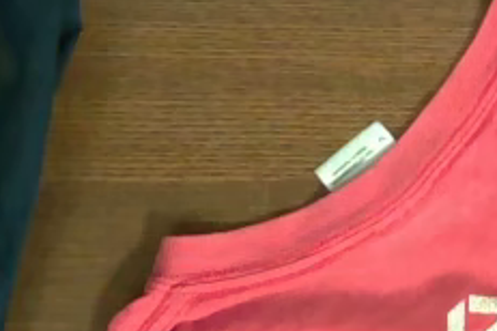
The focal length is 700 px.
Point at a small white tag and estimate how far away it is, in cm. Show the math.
Pixel: (366, 147)
Edge pixels: (322, 183), (386, 132)
Span in pixels = √((386 - 322)² + (183 - 132)²) = 82 px
True span ≈ 3.3 cm
Depth = focal length · true span / span in pixels = 700 · 3.3 / 82 = 28.2 cm
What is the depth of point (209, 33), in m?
0.285
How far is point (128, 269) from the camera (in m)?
0.282
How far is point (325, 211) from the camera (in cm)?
28.1
